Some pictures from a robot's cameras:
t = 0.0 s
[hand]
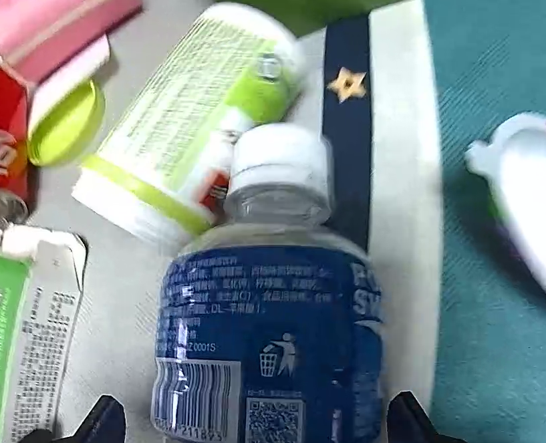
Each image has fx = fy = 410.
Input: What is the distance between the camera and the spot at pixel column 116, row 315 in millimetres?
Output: Looks like 163 millimetres.
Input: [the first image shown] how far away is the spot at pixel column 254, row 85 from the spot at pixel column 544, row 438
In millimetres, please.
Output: approx 153 millimetres
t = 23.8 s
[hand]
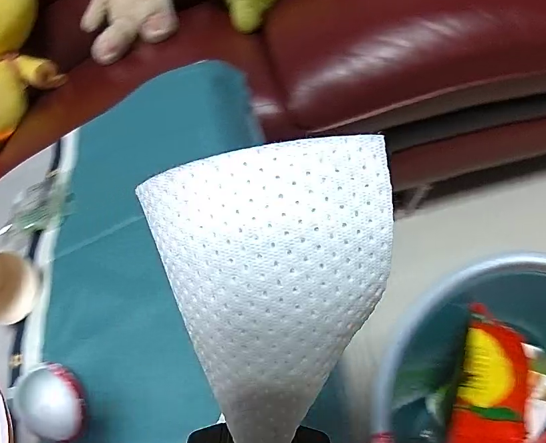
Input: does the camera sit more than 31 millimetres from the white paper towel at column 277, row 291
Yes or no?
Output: yes
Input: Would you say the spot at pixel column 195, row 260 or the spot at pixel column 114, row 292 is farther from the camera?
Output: Looks like the spot at pixel column 114, row 292.
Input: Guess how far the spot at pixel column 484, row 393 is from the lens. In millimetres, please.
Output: Approximately 232 millimetres.
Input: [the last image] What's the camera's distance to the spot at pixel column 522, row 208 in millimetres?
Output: Roughly 767 millimetres from the viewpoint.
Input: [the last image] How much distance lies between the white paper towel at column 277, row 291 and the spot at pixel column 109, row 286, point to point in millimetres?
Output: It's about 295 millimetres.
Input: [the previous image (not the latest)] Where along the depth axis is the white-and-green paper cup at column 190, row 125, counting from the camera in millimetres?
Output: Looks like 128 millimetres.
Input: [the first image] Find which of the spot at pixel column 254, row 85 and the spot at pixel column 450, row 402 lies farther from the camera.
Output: It would be the spot at pixel column 254, row 85.
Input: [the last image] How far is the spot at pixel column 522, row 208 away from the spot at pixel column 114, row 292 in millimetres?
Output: It's about 808 millimetres.
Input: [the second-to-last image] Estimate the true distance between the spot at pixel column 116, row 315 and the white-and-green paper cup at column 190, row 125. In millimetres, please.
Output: Approximately 88 millimetres.
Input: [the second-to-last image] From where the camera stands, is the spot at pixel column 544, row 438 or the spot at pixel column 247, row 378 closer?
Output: The spot at pixel column 247, row 378 sits closer.
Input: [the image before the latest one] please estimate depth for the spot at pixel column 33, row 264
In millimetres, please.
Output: The spot at pixel column 33, row 264 sits about 155 millimetres away.
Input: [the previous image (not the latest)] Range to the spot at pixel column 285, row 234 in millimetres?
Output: The camera is 98 millimetres from the spot at pixel column 285, row 234.
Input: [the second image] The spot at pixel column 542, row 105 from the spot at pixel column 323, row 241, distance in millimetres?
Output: About 739 millimetres, straight-line.
